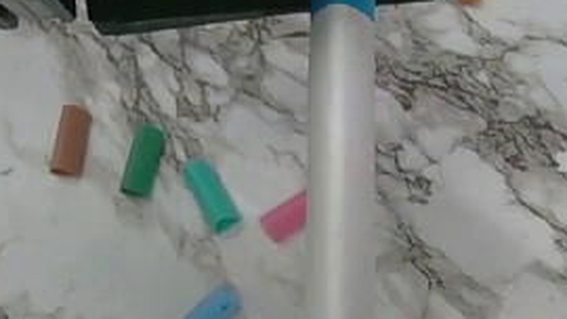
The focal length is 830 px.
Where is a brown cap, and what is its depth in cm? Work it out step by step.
Pixel: (72, 135)
Edges: (64, 176), (79, 108)
Size in the image = √((79 - 64)² + (176 - 108)²) = 70 px
Real size ≈ 3.1 cm
Distance = focal length × real size / size in the image = 830 × 3.1 / 70 = 36.8 cm
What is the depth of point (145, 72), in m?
0.368
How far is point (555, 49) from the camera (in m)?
0.343
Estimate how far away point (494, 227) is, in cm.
32.9
